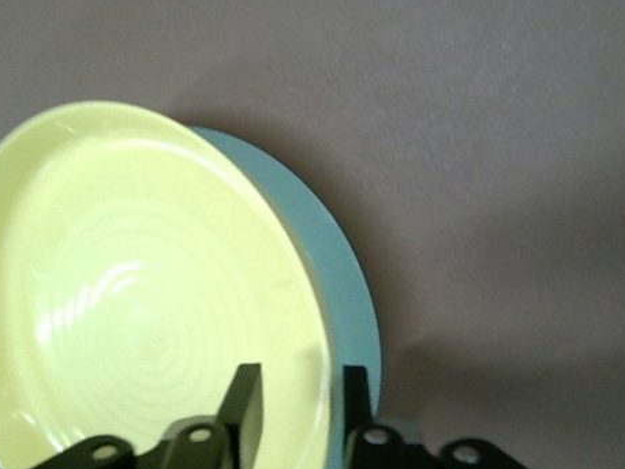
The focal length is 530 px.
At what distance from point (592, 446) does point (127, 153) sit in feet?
0.685

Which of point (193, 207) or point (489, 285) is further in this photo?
point (193, 207)

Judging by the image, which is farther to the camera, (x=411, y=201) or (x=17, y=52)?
(x=17, y=52)

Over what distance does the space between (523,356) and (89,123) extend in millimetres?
194

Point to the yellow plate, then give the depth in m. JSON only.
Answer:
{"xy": [133, 300], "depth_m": 0.244}

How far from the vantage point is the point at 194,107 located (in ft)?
0.748

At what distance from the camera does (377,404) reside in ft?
0.671

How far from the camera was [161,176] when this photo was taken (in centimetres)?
22.3

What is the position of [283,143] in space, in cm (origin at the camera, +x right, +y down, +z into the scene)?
(-1.2, -3.6, 21.0)

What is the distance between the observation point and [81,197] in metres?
0.247

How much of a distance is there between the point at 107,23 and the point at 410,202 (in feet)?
0.546

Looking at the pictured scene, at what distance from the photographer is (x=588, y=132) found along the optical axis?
158 mm

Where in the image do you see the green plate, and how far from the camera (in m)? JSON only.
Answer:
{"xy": [343, 286], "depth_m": 0.197}

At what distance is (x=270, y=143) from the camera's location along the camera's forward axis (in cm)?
21.3

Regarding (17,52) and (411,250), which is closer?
(411,250)

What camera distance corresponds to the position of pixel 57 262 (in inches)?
10.32

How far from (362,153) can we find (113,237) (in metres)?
0.122

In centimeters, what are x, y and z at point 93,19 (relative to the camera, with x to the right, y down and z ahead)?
(-10.3, -10.2, 24.8)

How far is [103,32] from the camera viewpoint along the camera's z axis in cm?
24.6
